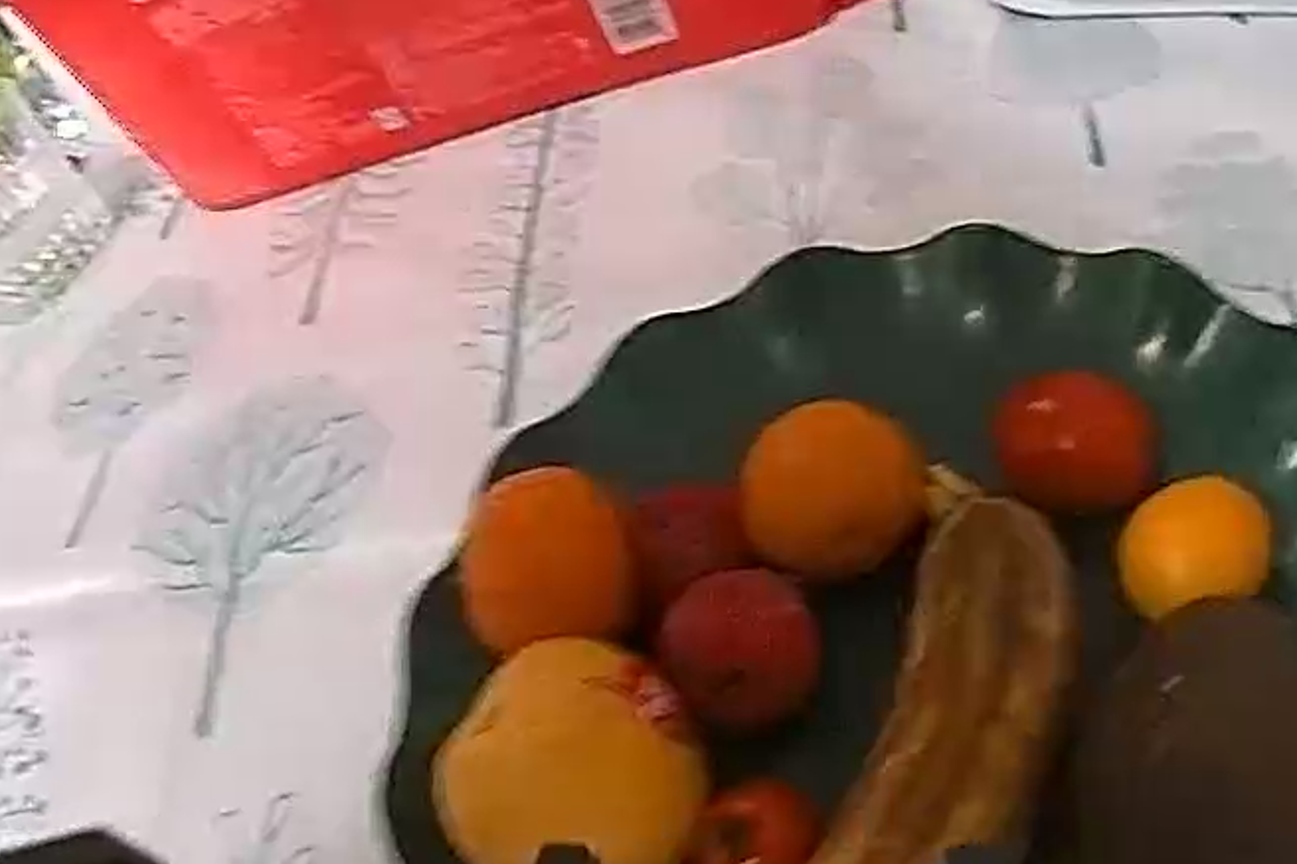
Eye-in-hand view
> Looking at the small red tomato seen at (1072, 439), how wide is it? [millimetres] Format: JSON
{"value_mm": 37}
> need distance the small red tomato seen at (1072, 439) to the dark green scalloped plate seen at (930, 333)
[millimetres] Format: JSON
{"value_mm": 55}
